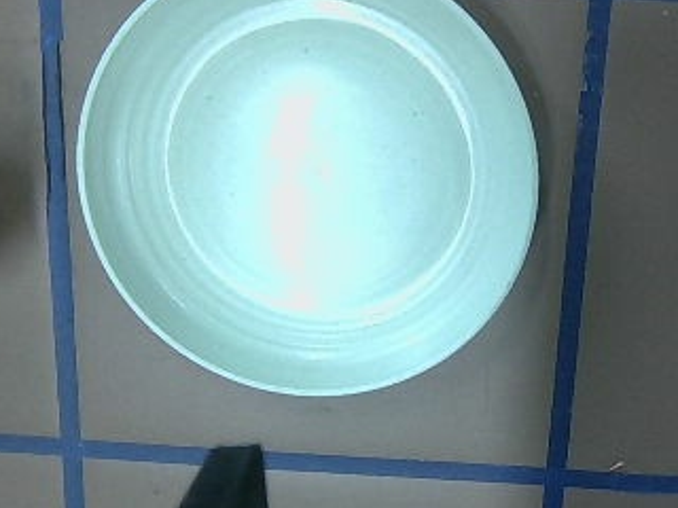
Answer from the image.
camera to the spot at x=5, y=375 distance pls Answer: Approximately 50.4 centimetres
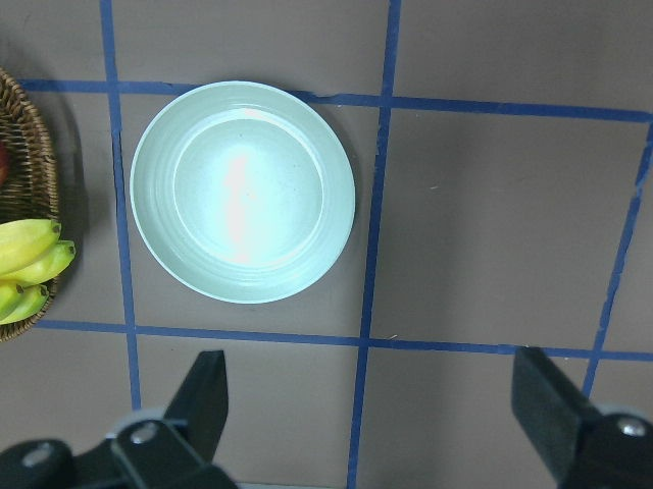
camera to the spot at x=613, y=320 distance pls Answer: Approximately 47.6 centimetres
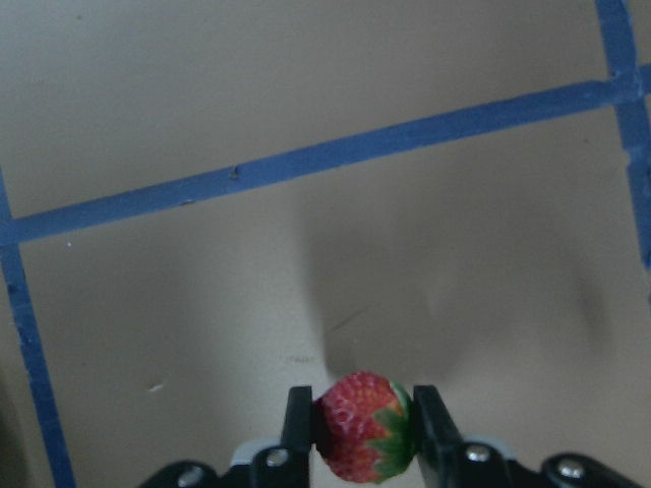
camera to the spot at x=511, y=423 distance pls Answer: Approximately 16.8 centimetres
